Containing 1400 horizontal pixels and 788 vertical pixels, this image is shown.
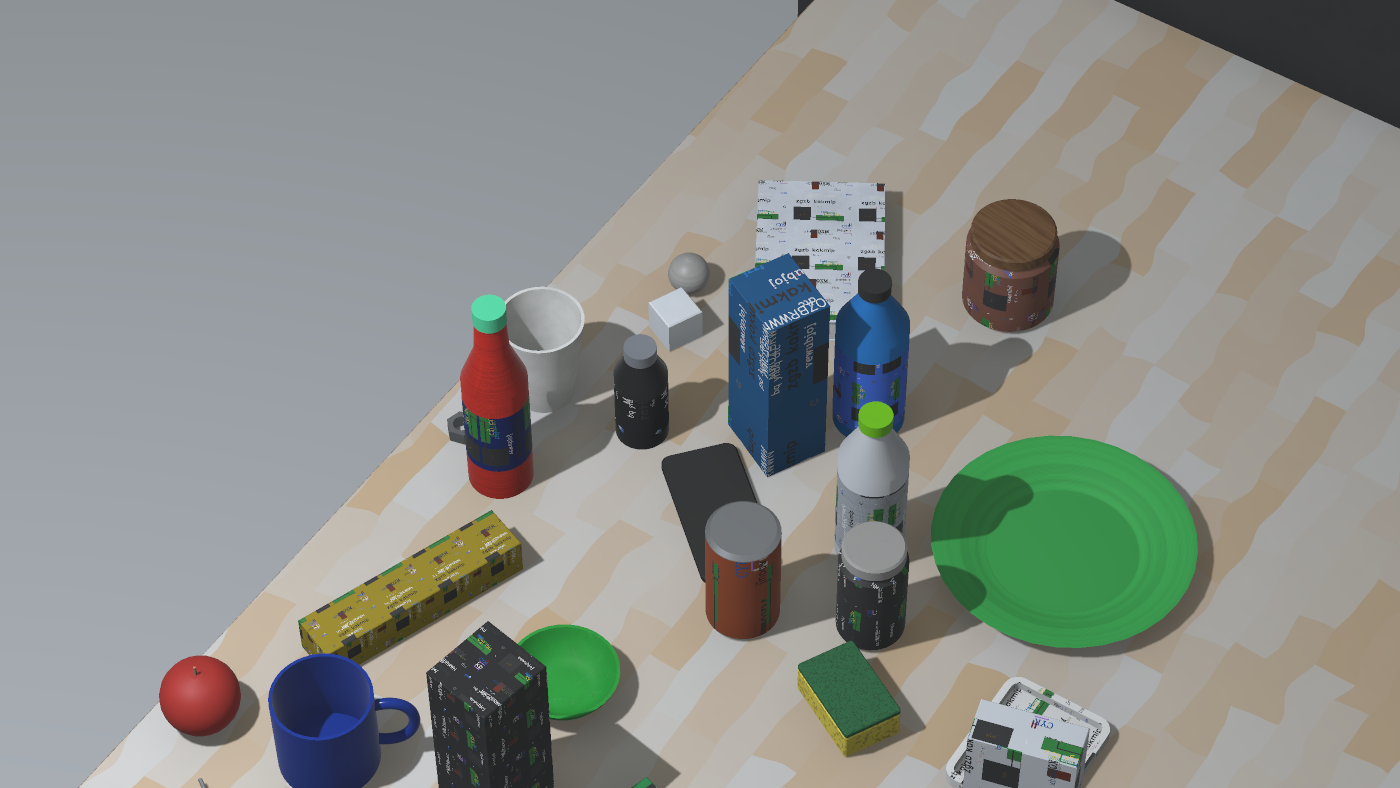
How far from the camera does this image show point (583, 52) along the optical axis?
479.8 centimetres

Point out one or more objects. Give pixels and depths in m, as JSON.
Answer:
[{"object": "cup", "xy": [546, 343], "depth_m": 3.346}, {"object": "jar", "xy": [1010, 265], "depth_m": 3.321}]

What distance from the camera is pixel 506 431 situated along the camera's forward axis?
319.9 cm

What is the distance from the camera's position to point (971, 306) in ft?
11.123

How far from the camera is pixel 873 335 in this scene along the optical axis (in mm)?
3204

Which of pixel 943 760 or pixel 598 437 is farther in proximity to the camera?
pixel 598 437

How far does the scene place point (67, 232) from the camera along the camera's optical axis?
15.077 ft

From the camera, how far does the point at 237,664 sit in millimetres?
3156

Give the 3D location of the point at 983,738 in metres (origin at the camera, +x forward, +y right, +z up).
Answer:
(2.887, 0.228, -0.277)

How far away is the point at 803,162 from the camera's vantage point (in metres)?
3.537

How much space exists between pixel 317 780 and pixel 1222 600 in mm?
815

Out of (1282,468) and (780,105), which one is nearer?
(1282,468)

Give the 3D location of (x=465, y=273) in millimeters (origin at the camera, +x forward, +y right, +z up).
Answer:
(4548, -297, 152)

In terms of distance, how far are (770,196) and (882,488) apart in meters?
0.451

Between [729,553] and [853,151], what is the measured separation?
613 mm

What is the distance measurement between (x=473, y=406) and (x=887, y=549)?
39.2 centimetres

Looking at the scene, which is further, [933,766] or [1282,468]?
[1282,468]

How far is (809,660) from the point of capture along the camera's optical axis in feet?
10.211
